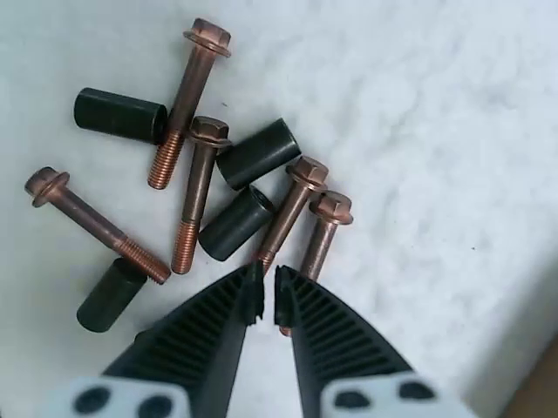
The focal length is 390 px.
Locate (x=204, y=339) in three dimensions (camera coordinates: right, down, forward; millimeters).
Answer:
(-20, 31, 95)

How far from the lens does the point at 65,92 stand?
0.564ft

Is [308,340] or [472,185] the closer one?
[308,340]

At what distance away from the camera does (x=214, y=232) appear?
172 millimetres

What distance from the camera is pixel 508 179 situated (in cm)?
17.6

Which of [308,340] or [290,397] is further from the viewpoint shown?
[290,397]

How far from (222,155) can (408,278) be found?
0.347ft

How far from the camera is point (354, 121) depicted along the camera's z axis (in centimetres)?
17.1

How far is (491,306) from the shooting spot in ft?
0.64

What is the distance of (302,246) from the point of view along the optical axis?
18.7 cm

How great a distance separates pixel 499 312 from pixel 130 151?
19.2cm

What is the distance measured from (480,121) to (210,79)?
0.12 metres

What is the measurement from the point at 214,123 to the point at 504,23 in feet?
0.40

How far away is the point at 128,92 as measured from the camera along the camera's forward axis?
6.79 inches

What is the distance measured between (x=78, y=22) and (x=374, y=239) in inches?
6.28

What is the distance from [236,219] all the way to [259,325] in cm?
6.4

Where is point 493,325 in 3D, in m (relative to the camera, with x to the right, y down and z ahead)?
(0.103, 0.058, 0.196)

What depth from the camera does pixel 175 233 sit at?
7.46 inches

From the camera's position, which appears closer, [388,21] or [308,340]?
[308,340]

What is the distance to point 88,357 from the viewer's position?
213 mm

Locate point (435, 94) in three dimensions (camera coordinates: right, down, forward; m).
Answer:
(0.063, -0.049, 0.167)
